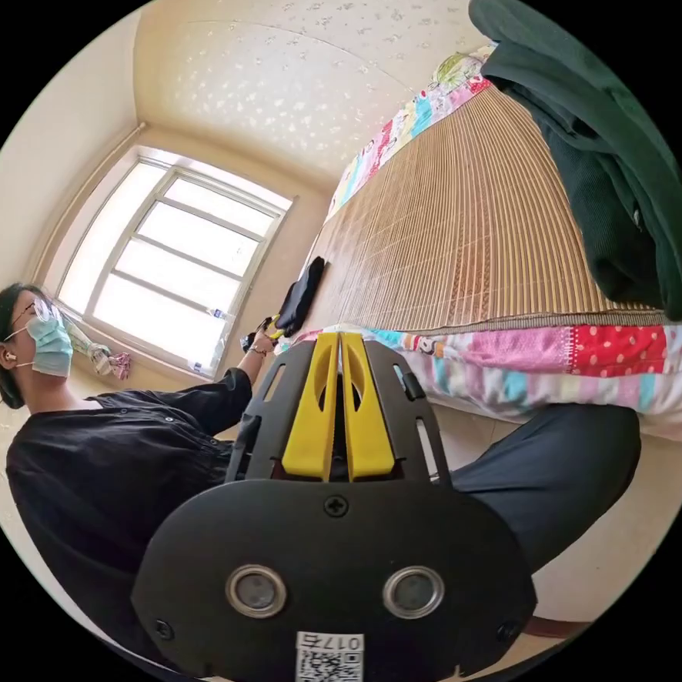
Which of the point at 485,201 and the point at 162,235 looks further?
the point at 162,235

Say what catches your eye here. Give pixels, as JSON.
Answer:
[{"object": "dark shirt", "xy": [112, 448]}]

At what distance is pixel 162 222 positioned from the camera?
136.4 cm

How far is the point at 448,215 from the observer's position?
0.317 metres

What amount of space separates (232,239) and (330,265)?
4.661ft

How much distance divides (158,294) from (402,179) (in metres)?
1.922

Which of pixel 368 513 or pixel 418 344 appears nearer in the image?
pixel 368 513

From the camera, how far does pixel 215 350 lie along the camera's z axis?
1582 mm

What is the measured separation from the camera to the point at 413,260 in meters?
0.365

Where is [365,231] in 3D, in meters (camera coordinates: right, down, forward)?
(0.078, -0.348, 0.631)

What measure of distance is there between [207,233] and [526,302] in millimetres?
2184

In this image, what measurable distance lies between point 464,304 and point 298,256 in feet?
5.536

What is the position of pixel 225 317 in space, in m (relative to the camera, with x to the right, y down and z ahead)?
(-0.912, -0.186, 1.557)

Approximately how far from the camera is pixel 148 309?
1.350m

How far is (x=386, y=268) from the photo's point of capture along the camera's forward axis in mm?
439

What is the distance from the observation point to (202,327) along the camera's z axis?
1.545 meters

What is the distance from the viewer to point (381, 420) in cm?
7.3
